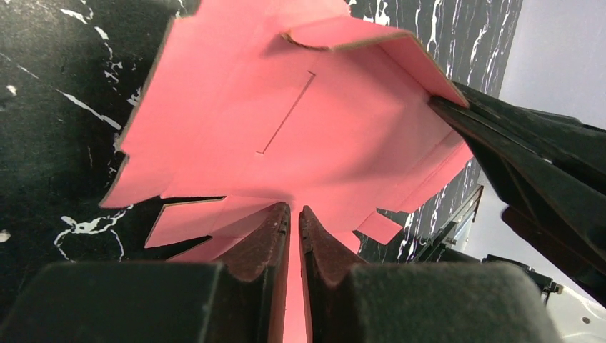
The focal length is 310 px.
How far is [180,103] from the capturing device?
84 millimetres

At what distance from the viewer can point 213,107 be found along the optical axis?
0.301 feet

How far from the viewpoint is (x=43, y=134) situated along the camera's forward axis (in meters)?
0.08

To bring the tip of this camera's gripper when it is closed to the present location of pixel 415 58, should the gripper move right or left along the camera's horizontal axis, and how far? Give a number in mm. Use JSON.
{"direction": "right", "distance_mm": 43}

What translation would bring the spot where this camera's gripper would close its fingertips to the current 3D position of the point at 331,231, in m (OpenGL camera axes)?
(0.024, -0.018, -0.048)

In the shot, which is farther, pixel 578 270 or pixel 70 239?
pixel 578 270

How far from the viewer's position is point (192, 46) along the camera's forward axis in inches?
3.01

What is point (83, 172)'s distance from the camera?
9.3 cm

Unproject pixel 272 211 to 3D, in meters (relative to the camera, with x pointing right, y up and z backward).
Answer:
(-0.011, -0.016, -0.134)

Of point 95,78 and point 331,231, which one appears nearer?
point 95,78

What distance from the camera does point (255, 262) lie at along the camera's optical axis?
0.08 meters

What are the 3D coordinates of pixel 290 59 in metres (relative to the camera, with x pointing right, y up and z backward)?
(-0.002, 0.036, -0.097)

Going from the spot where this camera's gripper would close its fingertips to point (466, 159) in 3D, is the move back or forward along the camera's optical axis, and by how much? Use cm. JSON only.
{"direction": "forward", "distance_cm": 5.8}

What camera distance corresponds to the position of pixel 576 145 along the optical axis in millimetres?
111

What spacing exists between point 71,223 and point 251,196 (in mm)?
62

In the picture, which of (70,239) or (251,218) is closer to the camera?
(70,239)

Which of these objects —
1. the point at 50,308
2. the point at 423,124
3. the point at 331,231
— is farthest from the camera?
the point at 331,231

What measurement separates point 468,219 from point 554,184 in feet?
1.99

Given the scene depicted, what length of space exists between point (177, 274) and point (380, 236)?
212mm

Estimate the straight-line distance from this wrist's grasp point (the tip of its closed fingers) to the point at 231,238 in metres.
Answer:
0.03

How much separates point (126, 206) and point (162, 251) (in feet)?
0.08

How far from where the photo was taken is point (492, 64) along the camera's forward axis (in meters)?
0.47

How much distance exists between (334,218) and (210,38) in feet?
0.43

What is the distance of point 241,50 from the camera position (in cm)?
8.6

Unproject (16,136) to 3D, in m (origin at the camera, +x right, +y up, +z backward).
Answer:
(-0.073, 0.010, -0.079)

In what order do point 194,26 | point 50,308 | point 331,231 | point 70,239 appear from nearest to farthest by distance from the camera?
point 50,308
point 194,26
point 70,239
point 331,231

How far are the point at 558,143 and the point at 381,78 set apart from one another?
70mm
